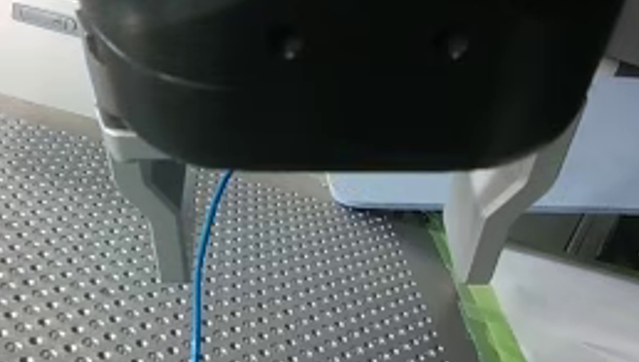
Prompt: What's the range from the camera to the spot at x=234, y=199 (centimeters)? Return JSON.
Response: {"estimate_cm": 70.9}

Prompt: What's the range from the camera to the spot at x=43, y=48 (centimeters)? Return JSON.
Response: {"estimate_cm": 115.1}

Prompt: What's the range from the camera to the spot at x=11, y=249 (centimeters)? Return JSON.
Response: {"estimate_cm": 51.2}

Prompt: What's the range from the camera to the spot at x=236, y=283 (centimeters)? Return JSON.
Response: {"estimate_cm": 56.4}

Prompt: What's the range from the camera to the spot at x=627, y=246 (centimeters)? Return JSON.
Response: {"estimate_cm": 134.8}

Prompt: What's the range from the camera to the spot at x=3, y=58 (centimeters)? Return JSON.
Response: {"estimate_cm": 115.3}

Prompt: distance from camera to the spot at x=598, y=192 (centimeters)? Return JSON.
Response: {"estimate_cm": 84.2}

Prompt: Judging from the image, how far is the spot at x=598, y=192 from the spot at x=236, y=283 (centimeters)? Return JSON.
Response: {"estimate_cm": 46.3}

